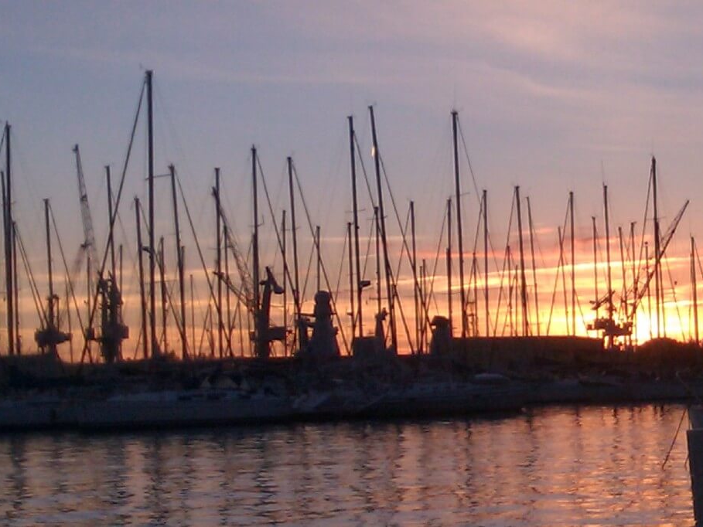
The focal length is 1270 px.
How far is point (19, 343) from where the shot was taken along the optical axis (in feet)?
249

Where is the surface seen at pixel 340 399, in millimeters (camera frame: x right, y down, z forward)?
(-510, 6432, 59699)

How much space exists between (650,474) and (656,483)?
211 cm

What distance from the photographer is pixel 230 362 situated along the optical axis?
227 ft

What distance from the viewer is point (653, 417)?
59.2m

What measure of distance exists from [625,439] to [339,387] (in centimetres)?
1913

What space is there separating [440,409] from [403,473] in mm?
25648

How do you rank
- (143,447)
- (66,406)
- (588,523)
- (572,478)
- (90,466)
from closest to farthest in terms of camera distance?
(588,523) < (572,478) < (90,466) < (143,447) < (66,406)

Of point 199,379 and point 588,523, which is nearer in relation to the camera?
point 588,523

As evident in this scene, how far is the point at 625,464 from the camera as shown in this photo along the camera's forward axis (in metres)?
35.4

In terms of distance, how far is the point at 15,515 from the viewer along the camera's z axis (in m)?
27.9

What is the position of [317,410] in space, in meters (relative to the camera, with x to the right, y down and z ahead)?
(-1.59, 6.88, 59.18)

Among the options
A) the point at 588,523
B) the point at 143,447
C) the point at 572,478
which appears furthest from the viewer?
the point at 143,447

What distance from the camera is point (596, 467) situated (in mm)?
34856

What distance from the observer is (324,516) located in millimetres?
25634

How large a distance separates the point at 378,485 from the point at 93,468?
11.8 m

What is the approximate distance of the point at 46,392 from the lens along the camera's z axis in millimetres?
61032

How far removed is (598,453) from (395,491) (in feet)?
38.6

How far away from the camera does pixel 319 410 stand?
59.2 metres

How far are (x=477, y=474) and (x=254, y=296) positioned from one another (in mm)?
42773

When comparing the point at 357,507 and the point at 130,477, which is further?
the point at 130,477

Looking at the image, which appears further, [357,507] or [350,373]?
[350,373]

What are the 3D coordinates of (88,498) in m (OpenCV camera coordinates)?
(-6.38, 5.71, 30.80)
